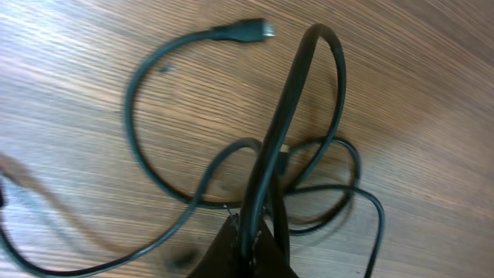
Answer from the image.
depth at the black plug located at [249, 30] ... 0.176 m
gripper opening for the black plug located at [249, 30] ... 0.015 m
the black plug located at [249, 30] size along longest axis ... 0.047 m
